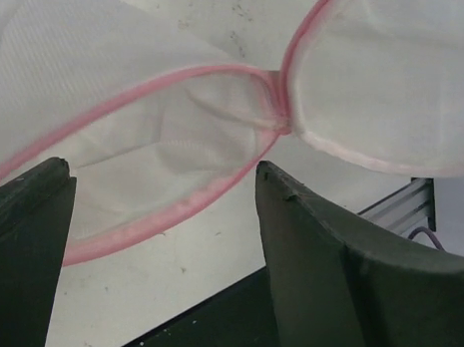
Input: Is the laundry bag at pixel (412,88) to the gripper's left or to its right?
Output: Right.
Input: Along the approach axis, how far is the laundry bag at pixel (412,88) ahead of the jaws?
Output: Approx. 6.1 centimetres.
